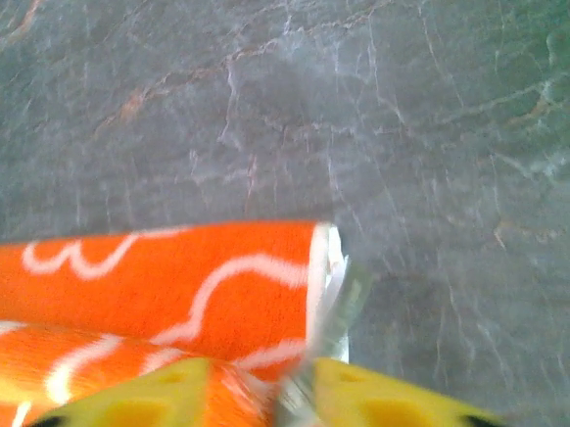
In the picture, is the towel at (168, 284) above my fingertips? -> Yes.
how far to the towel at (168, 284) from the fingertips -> Approximately 9.7 cm.
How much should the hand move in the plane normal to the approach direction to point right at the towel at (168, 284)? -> Left by 4.3 cm, down by 2.8 cm.
